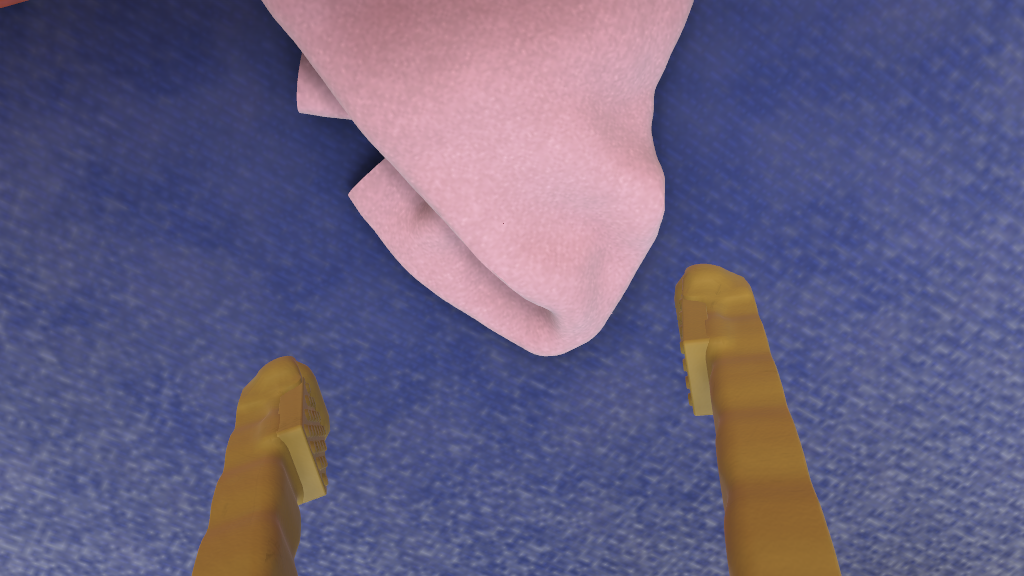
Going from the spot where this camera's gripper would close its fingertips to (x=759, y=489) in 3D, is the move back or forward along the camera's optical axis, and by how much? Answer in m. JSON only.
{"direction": "back", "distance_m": 0.086}

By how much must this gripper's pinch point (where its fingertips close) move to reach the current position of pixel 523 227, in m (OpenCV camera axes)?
(0.009, -0.042, 0.088)

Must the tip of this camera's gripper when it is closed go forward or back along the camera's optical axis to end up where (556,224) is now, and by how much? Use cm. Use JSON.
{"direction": "forward", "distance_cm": 9.4}

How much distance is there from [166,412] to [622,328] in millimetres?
242

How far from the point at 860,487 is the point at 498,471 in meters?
0.222

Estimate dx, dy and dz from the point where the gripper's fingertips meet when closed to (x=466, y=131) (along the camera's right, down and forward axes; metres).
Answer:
(-0.013, -0.075, 0.063)

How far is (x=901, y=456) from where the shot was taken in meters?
0.378

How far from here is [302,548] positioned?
1.245 ft

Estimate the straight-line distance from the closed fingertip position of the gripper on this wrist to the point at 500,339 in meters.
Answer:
0.154

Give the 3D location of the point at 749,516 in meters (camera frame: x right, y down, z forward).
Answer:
(0.030, 0.029, 0.081)

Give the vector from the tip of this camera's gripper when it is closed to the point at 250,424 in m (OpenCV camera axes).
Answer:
(-0.056, 0.014, -0.027)

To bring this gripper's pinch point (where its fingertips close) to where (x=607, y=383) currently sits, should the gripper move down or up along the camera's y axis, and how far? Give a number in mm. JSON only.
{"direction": "down", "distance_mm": 34}

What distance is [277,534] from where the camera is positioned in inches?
4.13

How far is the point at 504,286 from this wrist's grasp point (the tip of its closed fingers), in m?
0.130

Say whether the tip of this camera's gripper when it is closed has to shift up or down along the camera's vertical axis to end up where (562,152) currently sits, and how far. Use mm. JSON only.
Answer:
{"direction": "up", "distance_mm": 69}

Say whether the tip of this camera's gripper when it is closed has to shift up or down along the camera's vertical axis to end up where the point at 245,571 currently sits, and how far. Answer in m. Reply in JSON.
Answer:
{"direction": "down", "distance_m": 0.025}

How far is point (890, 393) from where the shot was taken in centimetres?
35.7

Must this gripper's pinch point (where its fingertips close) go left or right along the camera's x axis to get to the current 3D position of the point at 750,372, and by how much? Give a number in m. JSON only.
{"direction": "right", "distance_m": 0.047}

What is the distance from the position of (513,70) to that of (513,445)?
0.211 metres

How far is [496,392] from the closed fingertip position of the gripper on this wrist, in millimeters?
172
